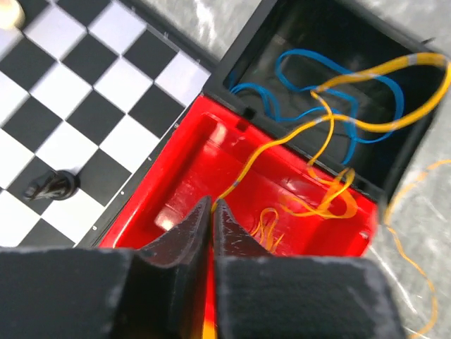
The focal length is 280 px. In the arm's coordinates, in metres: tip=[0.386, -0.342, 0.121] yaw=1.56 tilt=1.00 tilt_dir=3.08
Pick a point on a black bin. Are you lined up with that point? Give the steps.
Black bin: pixel (339, 30)
Going straight down, the gripper lands at: (209, 203)
Offset right in the image ≈ 0.099 m
Offset up in the image ≈ 0.136 m
Image right, in the arm's axes = (cos(yaw), sin(yaw)) = (cos(1.56), sin(1.56)) = (0.011, 1.000)
Image up, in the arm's axes = (-sin(yaw), cos(yaw)) = (-1.000, 0.011)
Move = offset right * image right + offset up * image up = 0.099 * (0.011, 1.000) + 0.136 * (-1.000, 0.011) = (-0.135, 0.100) m
New position = tip + move = (0.386, -0.342) + (-0.135, 0.100) = (0.251, -0.242) m
Length of the move = sqrt((-0.135)^2 + 0.100^2) = 0.168 m
Lined up (within 0.02 m)? 0.168 >= 0.02, so no
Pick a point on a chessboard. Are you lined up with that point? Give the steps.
Chessboard: pixel (101, 79)
Going straight down, the gripper lands at: (209, 203)
Offset right in the image ≈ -0.093 m
Offset up in the image ≈ 0.102 m
Image right, in the arm's axes = (cos(yaw), sin(yaw)) = (cos(1.56), sin(1.56)) = (0.011, 1.000)
Image up, in the arm's axes = (-sin(yaw), cos(yaw)) = (-1.000, 0.011)
Move = offset right * image right + offset up * image up = -0.093 * (0.011, 1.000) + 0.102 * (-1.000, 0.011) = (-0.103, -0.092) m
New position = tip + move = (0.386, -0.342) + (-0.103, -0.092) = (0.283, -0.434) m
Length of the move = sqrt((-0.103)^2 + (-0.092)^2) = 0.138 m
Lined up (within 0.02 m)? 0.138 >= 0.02, so no
